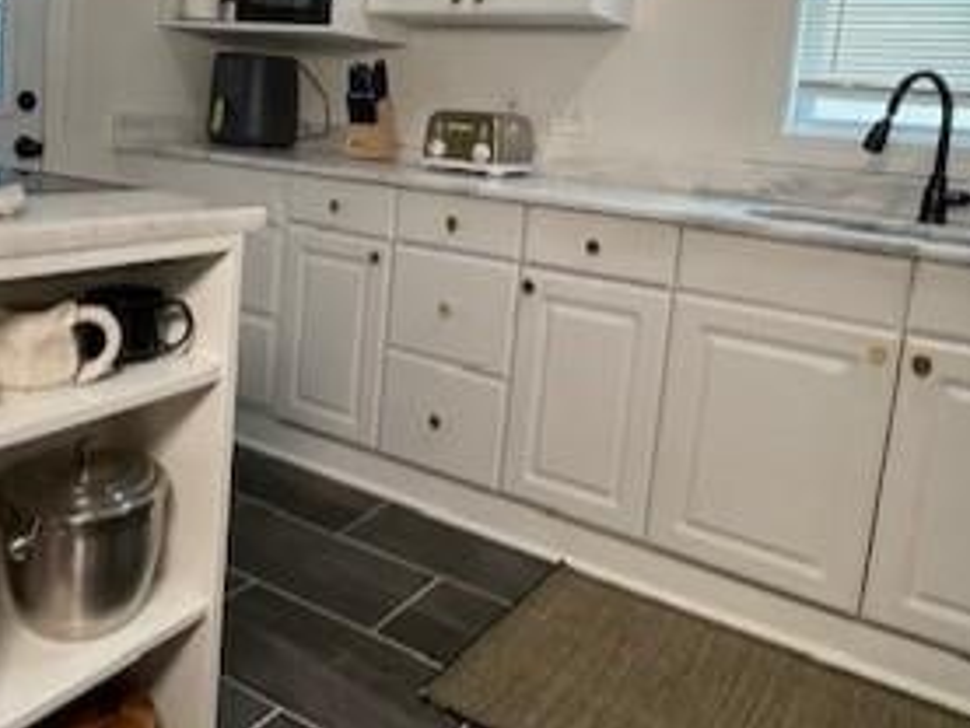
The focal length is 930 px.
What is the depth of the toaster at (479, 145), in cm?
277.3
